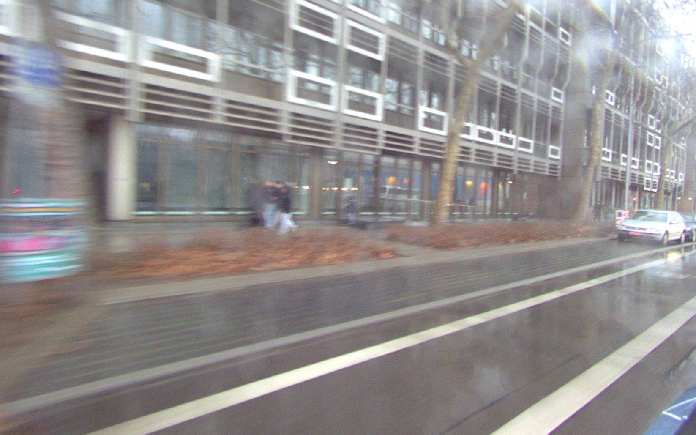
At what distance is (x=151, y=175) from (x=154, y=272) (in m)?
20.6

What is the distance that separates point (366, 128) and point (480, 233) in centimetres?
673

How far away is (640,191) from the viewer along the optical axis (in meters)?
39.1

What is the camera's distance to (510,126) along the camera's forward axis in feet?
92.5

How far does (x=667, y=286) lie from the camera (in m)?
8.28

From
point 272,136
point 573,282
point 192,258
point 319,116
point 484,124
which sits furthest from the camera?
point 484,124

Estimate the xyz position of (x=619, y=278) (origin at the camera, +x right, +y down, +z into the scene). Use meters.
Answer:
(5.77, 1.25, 9.10)

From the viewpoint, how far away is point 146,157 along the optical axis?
20.6 metres

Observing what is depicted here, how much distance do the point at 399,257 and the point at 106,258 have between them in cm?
611

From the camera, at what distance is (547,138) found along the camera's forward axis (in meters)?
32.1

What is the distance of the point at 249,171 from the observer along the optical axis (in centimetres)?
2408

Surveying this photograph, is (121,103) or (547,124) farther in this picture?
(547,124)

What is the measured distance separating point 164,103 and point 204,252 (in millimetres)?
5469

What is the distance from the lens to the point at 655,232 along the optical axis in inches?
684

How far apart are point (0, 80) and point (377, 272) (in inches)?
406

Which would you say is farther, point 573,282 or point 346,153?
point 346,153

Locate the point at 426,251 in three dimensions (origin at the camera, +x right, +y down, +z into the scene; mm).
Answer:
(2032, 851, 11025)

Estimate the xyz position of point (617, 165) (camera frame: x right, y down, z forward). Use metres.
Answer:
(20.31, -3.78, 32.04)

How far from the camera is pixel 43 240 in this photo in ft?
15.5

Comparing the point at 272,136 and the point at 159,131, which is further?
the point at 272,136

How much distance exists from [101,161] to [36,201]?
9142 mm

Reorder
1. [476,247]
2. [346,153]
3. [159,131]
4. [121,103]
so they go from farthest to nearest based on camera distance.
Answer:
[346,153]
[159,131]
[476,247]
[121,103]

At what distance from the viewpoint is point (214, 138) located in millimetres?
14819
